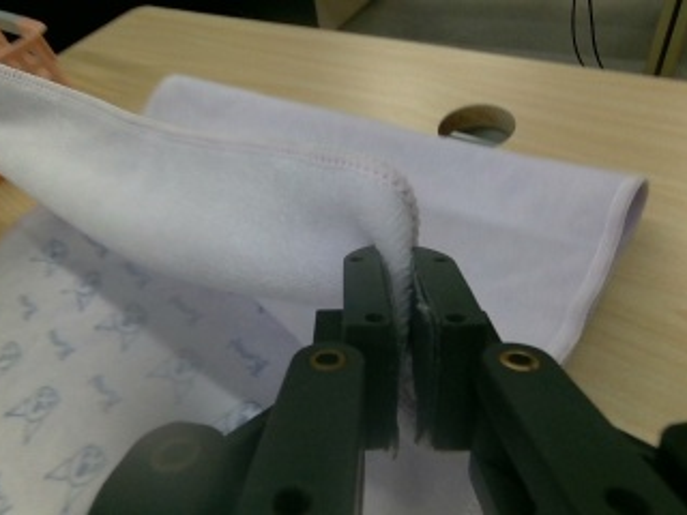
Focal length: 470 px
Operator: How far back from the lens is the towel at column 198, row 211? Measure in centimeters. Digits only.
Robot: 17
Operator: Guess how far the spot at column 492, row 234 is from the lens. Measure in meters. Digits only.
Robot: 0.23
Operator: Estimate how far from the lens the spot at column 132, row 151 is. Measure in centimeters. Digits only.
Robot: 20
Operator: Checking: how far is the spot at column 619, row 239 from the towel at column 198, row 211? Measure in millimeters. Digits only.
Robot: 176
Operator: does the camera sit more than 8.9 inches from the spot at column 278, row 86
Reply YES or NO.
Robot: YES
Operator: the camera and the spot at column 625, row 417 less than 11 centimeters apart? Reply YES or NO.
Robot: NO
